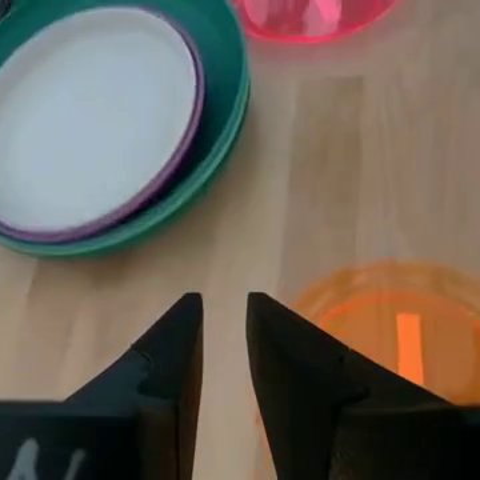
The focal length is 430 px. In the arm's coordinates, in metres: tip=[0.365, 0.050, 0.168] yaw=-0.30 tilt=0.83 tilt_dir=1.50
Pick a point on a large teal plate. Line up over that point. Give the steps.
Large teal plate: at (206, 152)
Where the gripper would land: (272, 398)
Offset right in the image ≈ -0.028 m
Offset up in the image ≈ 0.151 m
Image right, in the arm's axes = (cos(yaw), sin(yaw)) = (cos(-0.30), sin(-0.30)) = (0.955, -0.296)
Image up, in the arm's axes = (-sin(yaw), cos(yaw)) = (0.296, 0.955)
Move = offset right * image right + offset up * image up = -0.028 * (0.955, -0.296) + 0.151 * (0.296, 0.955) = (0.018, 0.152) m
Target = tip + move = (0.365, 0.050) + (0.018, 0.152) = (0.383, 0.202) m
Distance to move = sqrt(0.018^2 + 0.152^2) = 0.153 m
Lined up already (within 0.02 m)? 0.153 >= 0.02, so no
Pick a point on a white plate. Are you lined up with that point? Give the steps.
White plate: at (84, 119)
Where the gripper would land: (272, 398)
Offset right in the image ≈ -0.121 m
Offset up in the image ≈ 0.200 m
Image right, in the arm's axes = (cos(yaw), sin(yaw)) = (cos(-0.30), sin(-0.30)) = (0.955, -0.296)
Image up, in the arm's axes = (-sin(yaw), cos(yaw)) = (0.296, 0.955)
Move = offset right * image right + offset up * image up = -0.121 * (0.955, -0.296) + 0.200 * (0.296, 0.955) = (-0.056, 0.227) m
Target = tip + move = (0.365, 0.050) + (-0.056, 0.227) = (0.309, 0.277) m
Distance to move = sqrt((-0.056)^2 + 0.227^2) = 0.234 m
Lined up (within 0.02 m)? 0.234 >= 0.02, so no
